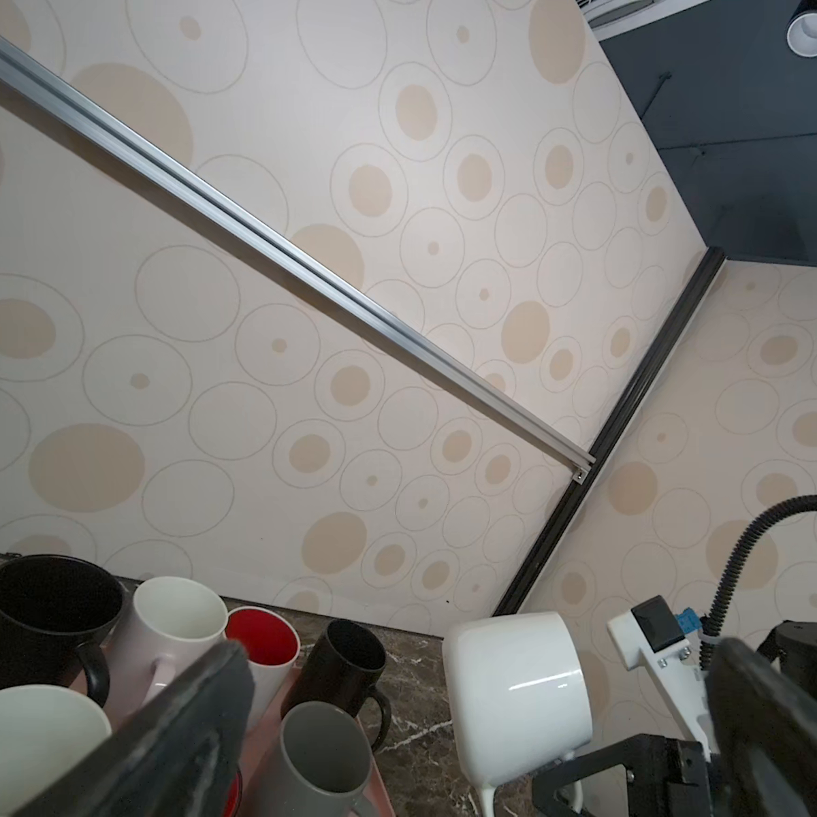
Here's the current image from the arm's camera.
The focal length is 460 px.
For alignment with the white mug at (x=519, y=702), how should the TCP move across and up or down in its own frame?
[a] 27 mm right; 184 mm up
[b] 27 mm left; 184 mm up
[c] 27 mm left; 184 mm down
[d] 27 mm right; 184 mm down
d
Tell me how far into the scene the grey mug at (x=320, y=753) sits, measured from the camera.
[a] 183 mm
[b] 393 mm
b
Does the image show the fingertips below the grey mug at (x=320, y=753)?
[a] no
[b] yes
a
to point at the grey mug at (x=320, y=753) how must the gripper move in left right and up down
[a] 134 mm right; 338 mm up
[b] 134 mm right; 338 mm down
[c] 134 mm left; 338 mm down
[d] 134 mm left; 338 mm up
c
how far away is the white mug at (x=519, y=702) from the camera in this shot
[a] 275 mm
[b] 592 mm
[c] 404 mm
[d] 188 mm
a
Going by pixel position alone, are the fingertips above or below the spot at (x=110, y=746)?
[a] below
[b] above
b
